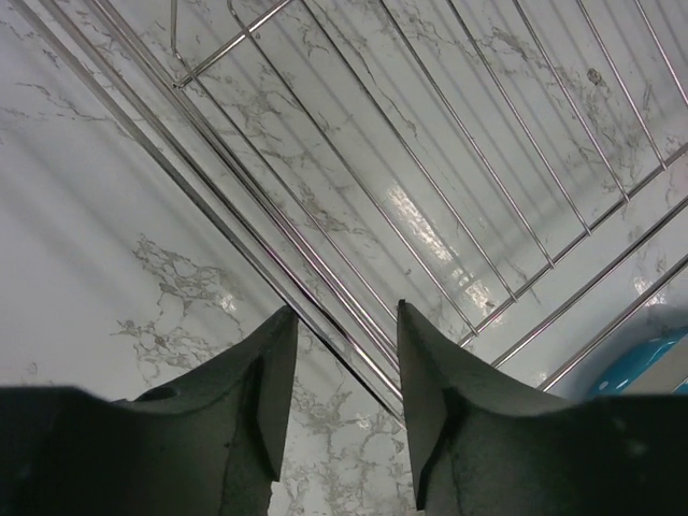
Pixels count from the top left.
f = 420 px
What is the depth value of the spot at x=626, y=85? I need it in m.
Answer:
About 0.259 metres.
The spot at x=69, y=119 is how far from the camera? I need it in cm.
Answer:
About 20.4 centimetres.
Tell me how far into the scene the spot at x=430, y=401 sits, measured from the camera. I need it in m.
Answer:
About 0.086 metres.
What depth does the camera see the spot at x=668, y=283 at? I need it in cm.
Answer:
About 29.0 centimetres.
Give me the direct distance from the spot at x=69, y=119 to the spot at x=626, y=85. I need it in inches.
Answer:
About 12.5 inches.
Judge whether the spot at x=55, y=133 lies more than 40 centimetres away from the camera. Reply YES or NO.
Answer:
NO.
